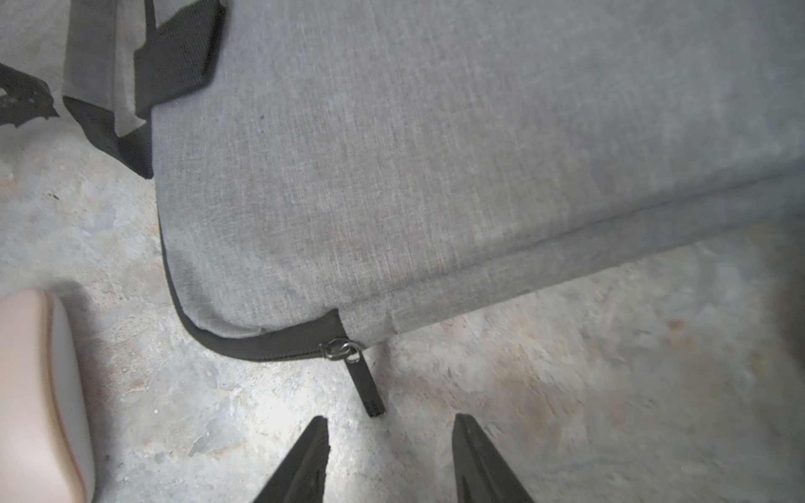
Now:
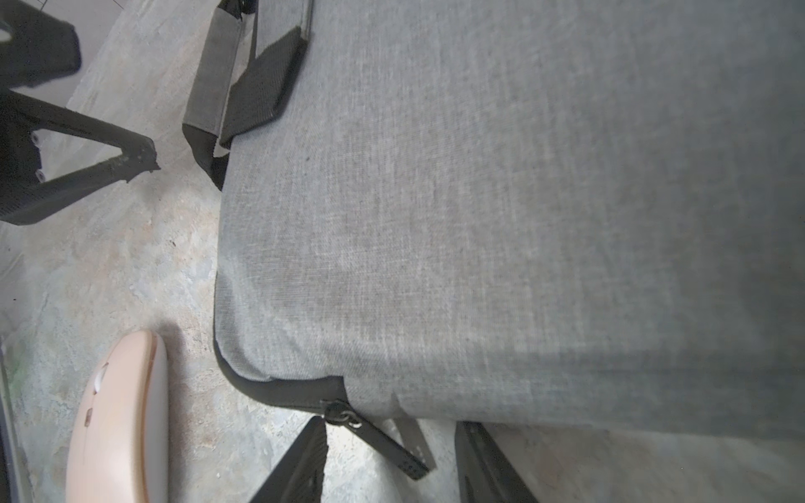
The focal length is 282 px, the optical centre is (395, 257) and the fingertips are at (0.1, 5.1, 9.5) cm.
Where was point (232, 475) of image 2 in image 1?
[173, 406]
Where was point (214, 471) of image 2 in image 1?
[151, 409]
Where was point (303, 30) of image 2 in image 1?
out of view
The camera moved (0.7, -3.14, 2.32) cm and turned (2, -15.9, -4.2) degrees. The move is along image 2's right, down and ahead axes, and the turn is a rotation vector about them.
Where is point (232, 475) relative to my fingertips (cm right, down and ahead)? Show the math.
Same point in image 1: (173, 406)
Lens distortion: small
With the camera's turn undone = (173, 406) rotated by (-2, 15.9, 4.2) degrees = (268, 382)
Disparity in y = 382 - 475 = -93 px
Pixels from centre = 382 - 257 = 125 px
Depth = (focal length × move down - pixels from centre × move ahead) / disparity = (282 × (-3.14) - 125 × 2.32) / (-93) = (-885.48 - 290) / (-93) = -1175.48 / (-93) = 12.6 cm
Right of the camera ≈ -7.3 cm
Down from the camera ≈ 9.1 cm
From the fingertips = (right, down, depth) - fingertips = (-7.3, 9.1, 12.6) - (0.1, 5.1, 9.5) = (-7.4, 4.0, 3.1) cm
Between the fingers? no
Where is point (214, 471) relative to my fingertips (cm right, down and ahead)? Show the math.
Same point in image 1: (151, 409)
Lens distortion: small
With the camera's turn undone = (151, 409) rotated by (-2, 15.9, 4.2) degrees = (253, 381)
Disparity in y = 381 - 471 = -90 px
Pixels from centre = 381 - 257 = 124 px
Depth = (focal length × move down - pixels from centre × move ahead) / disparity = (282 × (-3.14) - 124 × 2.32) / (-90) = (-885.48 - 287.68) / (-90) = -1173.16 / (-90) = 13.0 cm
Right of the camera ≈ -8.3 cm
Down from the camera ≈ 9.2 cm
From the fingertips = (right, down, depth) - fingertips = (-8.3, 9.2, 13.0) - (0.1, 5.1, 9.5) = (-8.4, 4.1, 3.5) cm
Between the fingers? no
